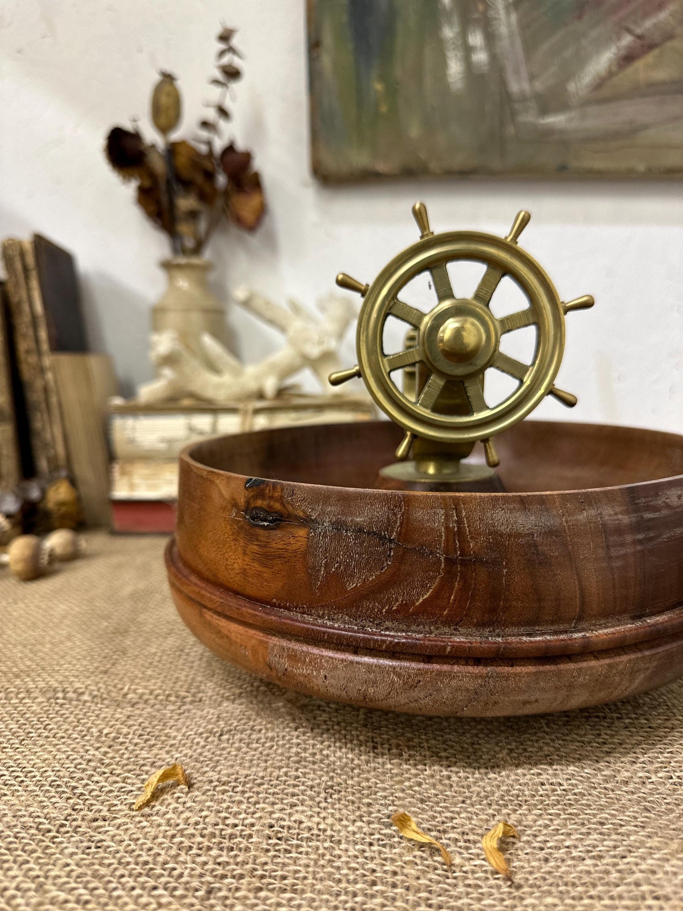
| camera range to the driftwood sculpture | 0.583 m |
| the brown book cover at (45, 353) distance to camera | 0.588 m |
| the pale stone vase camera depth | 0.608 m |
